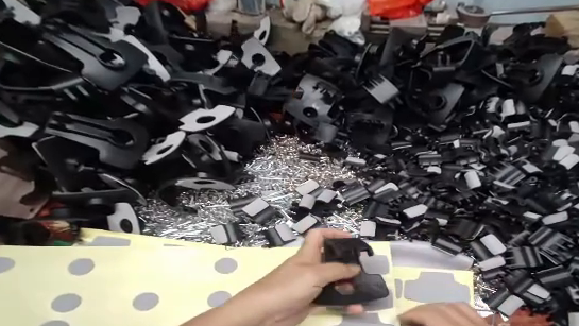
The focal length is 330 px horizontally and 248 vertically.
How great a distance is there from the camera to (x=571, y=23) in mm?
614

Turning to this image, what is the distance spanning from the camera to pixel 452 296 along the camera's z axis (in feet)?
1.070

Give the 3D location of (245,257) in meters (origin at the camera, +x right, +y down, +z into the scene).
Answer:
(-0.055, 0.156, 0.412)

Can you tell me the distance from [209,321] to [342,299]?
12.0 centimetres

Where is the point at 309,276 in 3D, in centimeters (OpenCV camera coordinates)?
(1.5, 12.6, 26.5)

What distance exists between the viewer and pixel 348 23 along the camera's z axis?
70.9cm

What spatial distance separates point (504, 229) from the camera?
0.360m

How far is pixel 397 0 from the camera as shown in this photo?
675mm

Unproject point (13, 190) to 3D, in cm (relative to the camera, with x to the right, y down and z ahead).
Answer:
(-34.9, 5.7, 51.8)

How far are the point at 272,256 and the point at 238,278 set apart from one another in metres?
0.052

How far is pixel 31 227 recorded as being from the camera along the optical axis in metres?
0.515

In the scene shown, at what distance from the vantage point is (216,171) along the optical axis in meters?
0.517

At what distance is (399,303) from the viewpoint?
33.1 centimetres

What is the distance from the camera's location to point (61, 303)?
1.279ft
